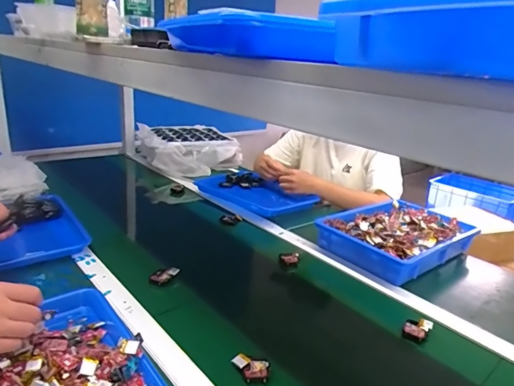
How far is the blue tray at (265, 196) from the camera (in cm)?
125.4
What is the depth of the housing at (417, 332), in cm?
66.7
